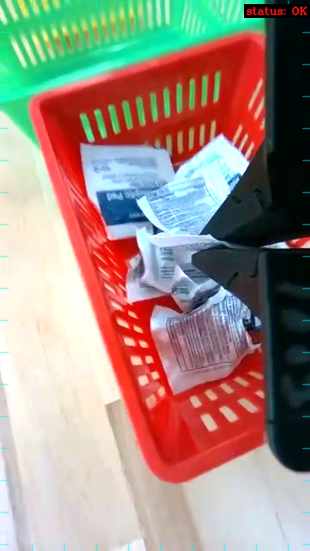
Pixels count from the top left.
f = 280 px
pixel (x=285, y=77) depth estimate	3.6 cm
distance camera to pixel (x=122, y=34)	20.4 cm
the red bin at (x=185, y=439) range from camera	8.4 cm
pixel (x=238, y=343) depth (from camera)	11.9 cm
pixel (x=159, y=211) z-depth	13.3 cm
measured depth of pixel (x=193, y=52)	12.6 cm
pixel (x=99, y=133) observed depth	14.0 cm
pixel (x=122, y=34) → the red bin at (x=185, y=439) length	25.9 cm
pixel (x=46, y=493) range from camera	11.9 cm
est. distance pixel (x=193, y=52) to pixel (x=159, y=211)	7.3 cm
